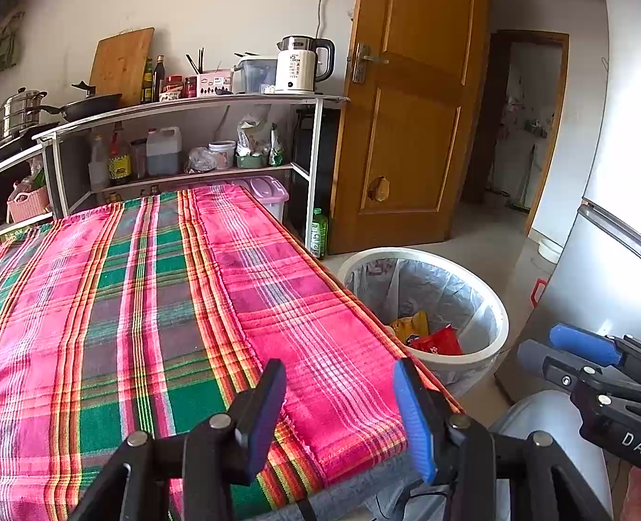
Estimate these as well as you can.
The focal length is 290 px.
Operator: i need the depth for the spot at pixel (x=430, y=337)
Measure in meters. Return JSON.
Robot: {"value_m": 0.442}
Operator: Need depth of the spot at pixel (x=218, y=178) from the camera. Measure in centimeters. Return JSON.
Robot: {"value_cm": 127.5}
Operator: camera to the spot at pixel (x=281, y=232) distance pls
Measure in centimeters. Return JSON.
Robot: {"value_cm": 38.3}
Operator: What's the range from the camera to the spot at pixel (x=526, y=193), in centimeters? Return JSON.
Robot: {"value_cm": 296.6}
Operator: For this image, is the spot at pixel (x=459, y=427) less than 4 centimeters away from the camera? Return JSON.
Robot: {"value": false}
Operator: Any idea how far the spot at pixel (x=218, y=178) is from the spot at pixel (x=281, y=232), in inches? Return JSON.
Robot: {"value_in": 41.4}
